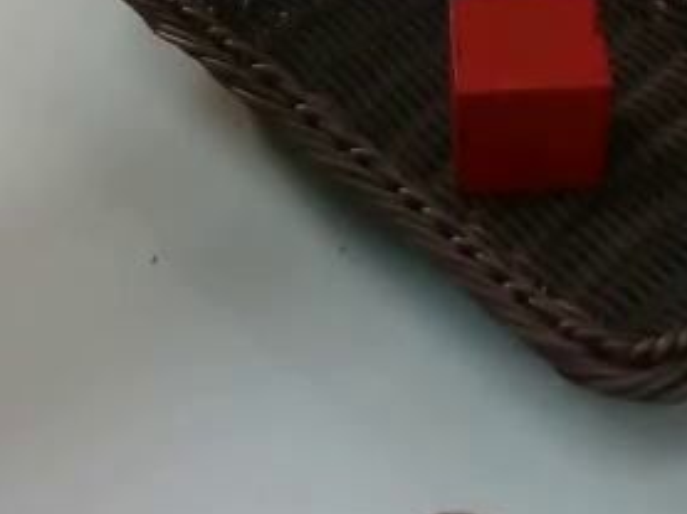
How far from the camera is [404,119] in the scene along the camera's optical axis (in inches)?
21.10

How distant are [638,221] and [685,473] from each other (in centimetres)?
9.1

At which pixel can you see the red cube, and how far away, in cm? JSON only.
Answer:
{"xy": [527, 87], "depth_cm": 47.2}

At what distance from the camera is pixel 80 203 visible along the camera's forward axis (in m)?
0.537

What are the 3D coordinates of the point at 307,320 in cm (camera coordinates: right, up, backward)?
(-1.2, -2.1, -49.5)

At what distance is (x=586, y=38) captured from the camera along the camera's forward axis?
0.484 meters

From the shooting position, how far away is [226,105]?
0.564 meters

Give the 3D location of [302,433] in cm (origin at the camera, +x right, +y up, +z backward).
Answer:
(-1.3, -5.5, -46.7)

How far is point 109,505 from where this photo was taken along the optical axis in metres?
0.455

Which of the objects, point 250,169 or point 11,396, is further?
point 250,169

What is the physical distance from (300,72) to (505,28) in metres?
0.095

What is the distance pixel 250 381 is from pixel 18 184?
12.7 centimetres

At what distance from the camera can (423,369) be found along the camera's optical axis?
0.479 metres

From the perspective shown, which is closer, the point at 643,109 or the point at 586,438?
the point at 586,438

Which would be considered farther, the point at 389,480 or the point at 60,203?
the point at 60,203

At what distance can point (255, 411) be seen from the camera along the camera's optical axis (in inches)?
18.62

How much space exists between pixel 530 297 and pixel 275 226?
13.3cm

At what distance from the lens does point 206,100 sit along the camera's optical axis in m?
0.567
